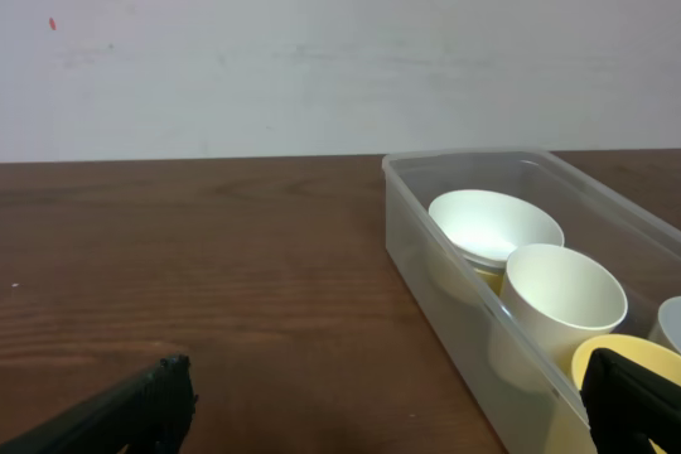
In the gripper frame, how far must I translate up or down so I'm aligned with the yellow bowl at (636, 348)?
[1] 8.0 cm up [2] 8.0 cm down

[2] 8.0 cm down

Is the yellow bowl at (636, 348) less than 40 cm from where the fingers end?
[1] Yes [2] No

[1] Yes

